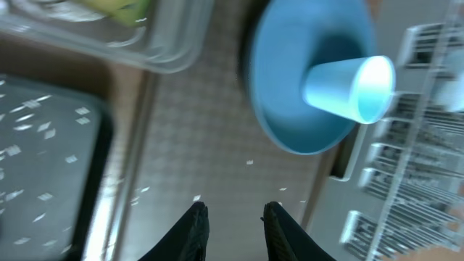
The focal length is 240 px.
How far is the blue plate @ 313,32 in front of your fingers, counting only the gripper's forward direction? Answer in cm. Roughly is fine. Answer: 26 cm
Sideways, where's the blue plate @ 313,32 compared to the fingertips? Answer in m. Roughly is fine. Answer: right 0.10 m
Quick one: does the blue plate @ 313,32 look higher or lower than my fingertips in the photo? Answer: higher
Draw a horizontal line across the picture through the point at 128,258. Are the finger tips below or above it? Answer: above
